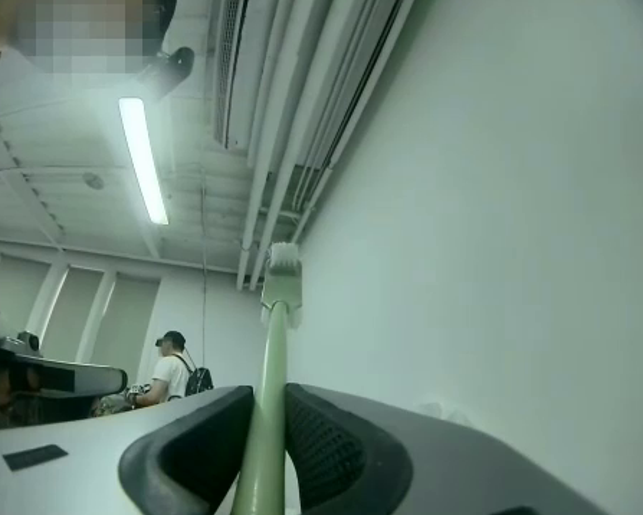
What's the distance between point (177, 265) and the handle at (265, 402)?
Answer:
approx. 306.2 centimetres
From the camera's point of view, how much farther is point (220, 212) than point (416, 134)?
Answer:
approx. 127.8 centimetres
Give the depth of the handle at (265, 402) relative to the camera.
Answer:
approx. 9.1 centimetres
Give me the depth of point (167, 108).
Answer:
approx. 116.0 centimetres
